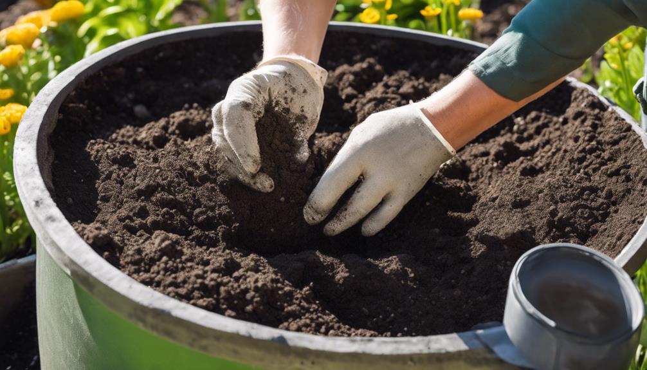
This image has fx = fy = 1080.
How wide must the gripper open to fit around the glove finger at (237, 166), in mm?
Somewhere near 20 millimeters.
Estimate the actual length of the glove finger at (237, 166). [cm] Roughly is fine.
I'd put the glove finger at (237, 166) at 10 centimeters.
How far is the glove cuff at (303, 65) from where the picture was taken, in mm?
Approximately 1422 millimeters.
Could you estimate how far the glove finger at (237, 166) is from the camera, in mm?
Maybe 1329 millimeters.
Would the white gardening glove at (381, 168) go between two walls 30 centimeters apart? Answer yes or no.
Yes.
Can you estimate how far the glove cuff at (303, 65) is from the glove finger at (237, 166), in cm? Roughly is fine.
Somewhere around 18 centimeters.
